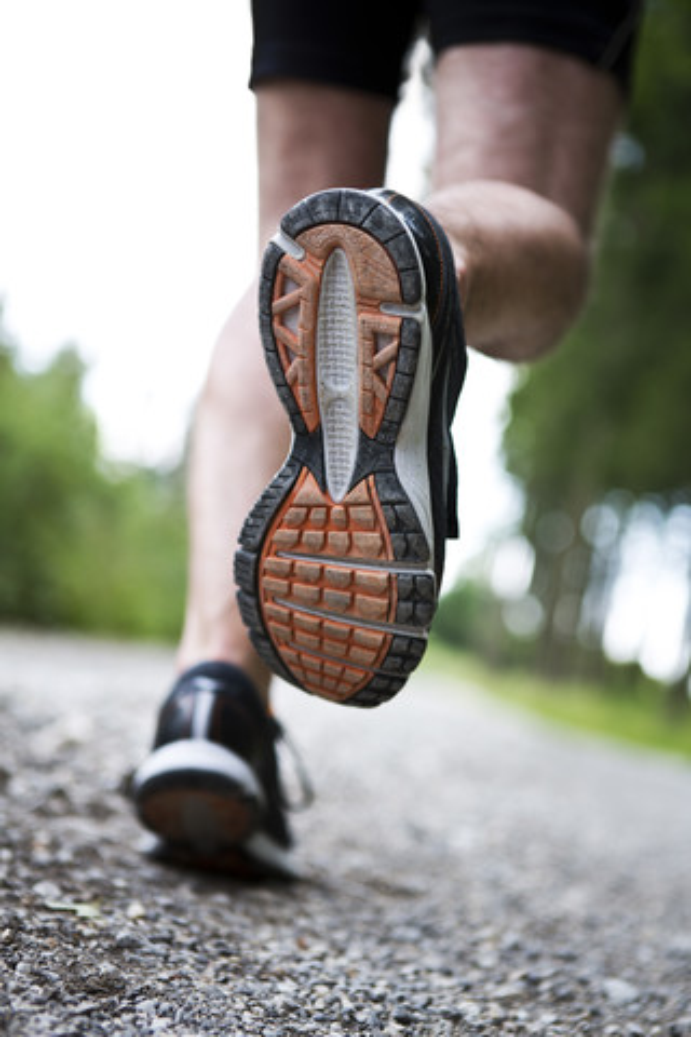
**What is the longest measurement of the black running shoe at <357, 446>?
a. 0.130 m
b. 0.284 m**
b.

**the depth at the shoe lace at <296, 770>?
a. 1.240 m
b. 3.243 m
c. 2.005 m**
a.

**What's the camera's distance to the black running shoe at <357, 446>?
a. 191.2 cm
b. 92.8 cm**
b.

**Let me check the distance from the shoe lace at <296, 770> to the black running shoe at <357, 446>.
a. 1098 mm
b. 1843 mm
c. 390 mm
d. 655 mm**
c.

